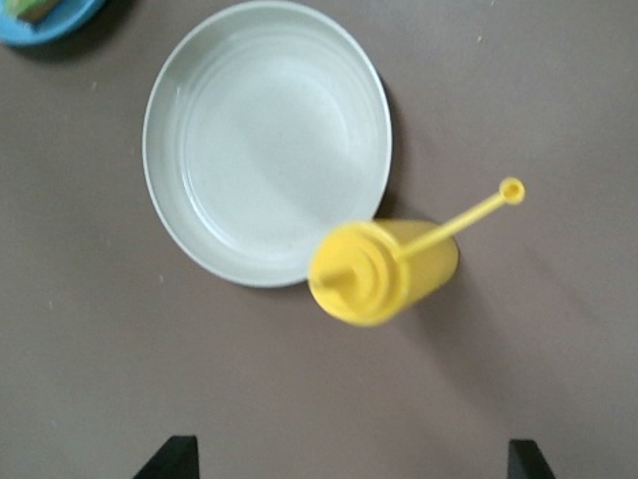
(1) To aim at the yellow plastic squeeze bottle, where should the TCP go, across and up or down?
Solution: right: 0.3 cm, up: 4.8 cm
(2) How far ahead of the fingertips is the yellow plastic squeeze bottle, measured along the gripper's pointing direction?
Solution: 6.3 cm
